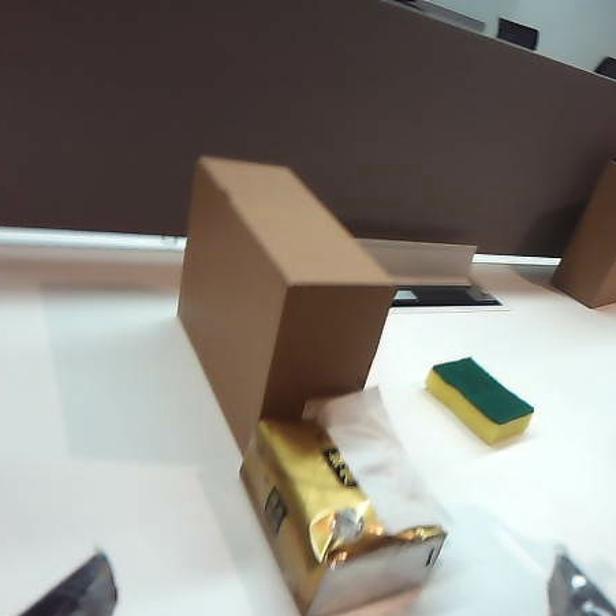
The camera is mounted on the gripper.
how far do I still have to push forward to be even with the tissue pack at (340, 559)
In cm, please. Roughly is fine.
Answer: 21 cm.
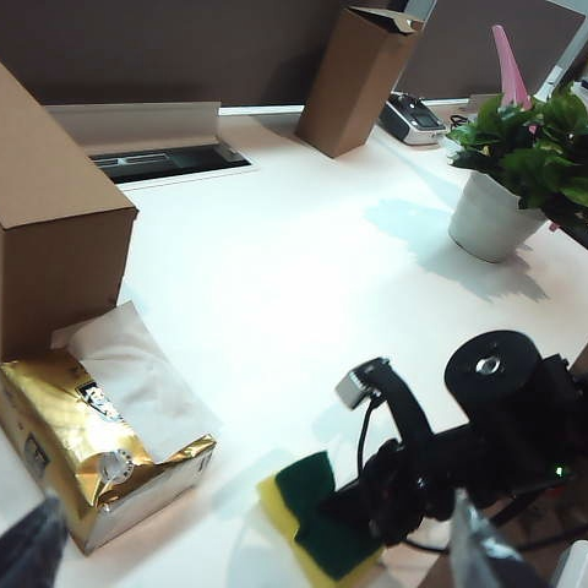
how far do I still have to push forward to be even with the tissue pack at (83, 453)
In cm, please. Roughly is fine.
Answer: 21 cm.
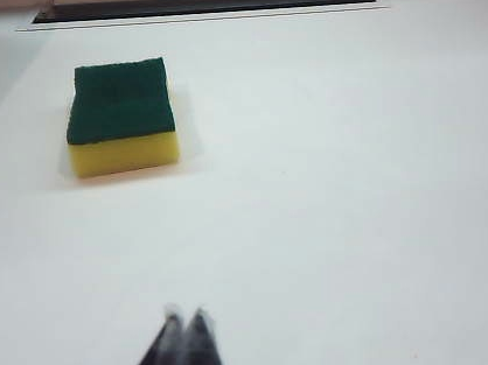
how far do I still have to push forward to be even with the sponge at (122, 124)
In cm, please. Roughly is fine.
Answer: 23 cm.
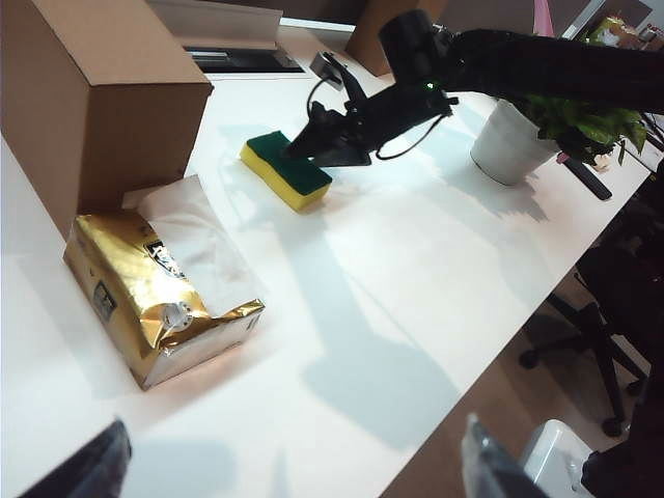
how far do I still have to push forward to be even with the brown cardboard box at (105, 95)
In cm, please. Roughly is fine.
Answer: 25 cm.
